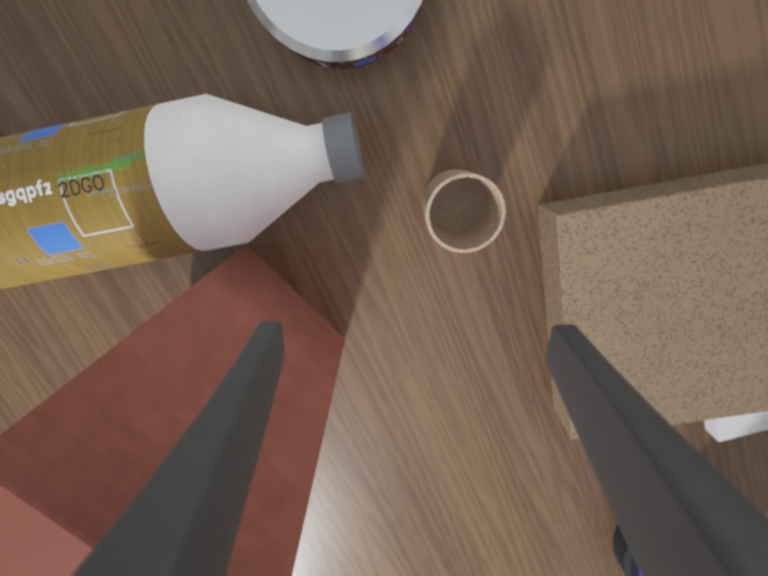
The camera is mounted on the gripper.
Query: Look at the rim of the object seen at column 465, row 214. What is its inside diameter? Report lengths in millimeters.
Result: 35 millimetres
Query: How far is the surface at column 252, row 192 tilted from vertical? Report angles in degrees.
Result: 55°
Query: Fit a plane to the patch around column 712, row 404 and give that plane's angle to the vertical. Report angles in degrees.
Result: 90°
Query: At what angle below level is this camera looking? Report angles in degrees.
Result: 71°
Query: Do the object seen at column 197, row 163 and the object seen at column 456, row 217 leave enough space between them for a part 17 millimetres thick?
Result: yep
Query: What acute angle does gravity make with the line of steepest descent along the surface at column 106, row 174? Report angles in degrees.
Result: 76°
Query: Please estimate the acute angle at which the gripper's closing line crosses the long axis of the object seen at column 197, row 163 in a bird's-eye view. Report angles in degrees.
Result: 12°
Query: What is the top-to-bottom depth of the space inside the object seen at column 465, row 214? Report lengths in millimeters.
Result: 34 millimetres
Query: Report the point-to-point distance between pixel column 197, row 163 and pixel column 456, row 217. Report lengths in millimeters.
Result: 134 millimetres
